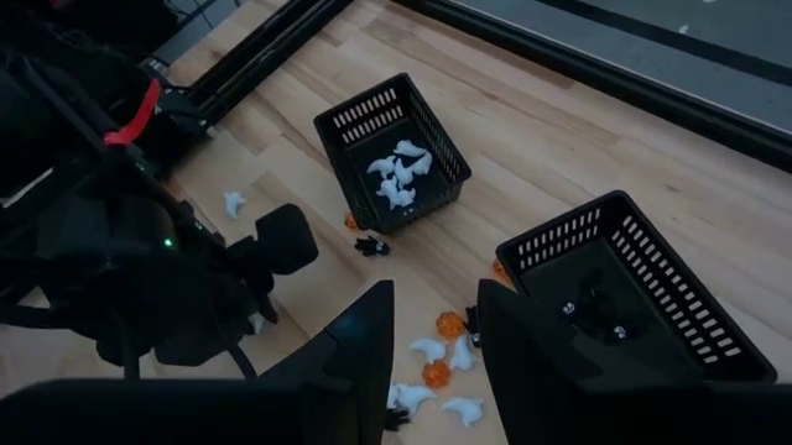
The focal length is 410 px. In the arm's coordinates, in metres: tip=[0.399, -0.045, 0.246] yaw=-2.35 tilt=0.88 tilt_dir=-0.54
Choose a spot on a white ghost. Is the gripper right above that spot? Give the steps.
White ghost: pixel (465, 406)
Spot straight below the gripper: (498, 388)
Offset right in the picture ~ -0.026 m
Offset up in the picture ~ -0.013 m
Picture right, in the arm's axes = (cos(yaw), sin(yaw)) = (cos(-2.35), sin(-2.35)) = (-0.703, -0.711)
Picture up, in the arm's axes = (-sin(yaw), cos(yaw)) = (0.711, -0.703)
Move = offset right * picture right + offset up * picture up = -0.026 * (-0.703, -0.711) + (-0.013) * (0.711, -0.703) = (0.009, 0.028) m
Goal = tip + move = (0.399, -0.045) + (0.009, 0.028) = (0.408, -0.017) m
Length of the move = sqrt(0.009**2 + 0.028**2) = 0.029 m
Lined up (within 0.02 m)? 0.029 >= 0.02, so no
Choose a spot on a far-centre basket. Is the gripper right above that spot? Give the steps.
Far-centre basket: pixel (386, 116)
Spot straight below the gripper: (498, 388)
Offset right in the picture ~ -0.092 m
Offset up in the picture ~ 0.290 m
Picture right, in the arm's axes = (cos(yaw), sin(yaw)) = (cos(-2.35), sin(-2.35)) = (-0.703, -0.711)
Picture up, in the arm's axes = (-sin(yaw), cos(yaw)) = (0.711, -0.703)
Move = offset right * picture right + offset up * picture up = -0.092 * (-0.703, -0.711) + 0.290 * (0.711, -0.703) = (0.271, -0.138) m
Goal = tip + move = (0.399, -0.045) + (0.271, -0.138) = (0.670, -0.183) m
Length of the move = sqrt(0.271**2 + (-0.138)**2) = 0.304 m
Lined up (within 0.02 m)? 0.304 >= 0.02, so no
